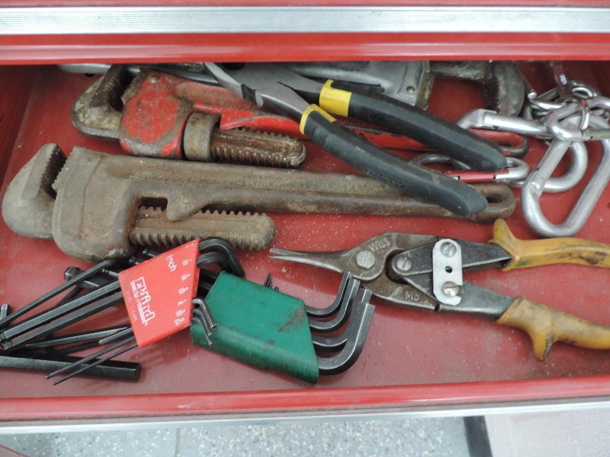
<question>In this picture, how far from the camera is the linesman pliers located at column 354, row 145?</question>
<answer>42.3 centimeters</answer>
<question>Checking: how far is the linesman pliers located at column 354, row 145 from the green hex key holder located at column 285, row 327?</question>
<answer>13.4 centimeters</answer>
<question>Depth reading at the green hex key holder?</question>
<answer>39.8 centimeters</answer>
<question>Could you check if the black plier grip located at column 413, row 125 is closer to the camera than 80 centimeters?</question>
<answer>yes</answer>
<question>What is the depth value of the spot at column 329, row 131?</question>
<answer>42.6 centimeters</answer>
<question>Let me check the distance from the black plier grip located at column 413, row 125 to the spot at column 544, row 10.</question>
<answer>11.2 centimeters</answer>
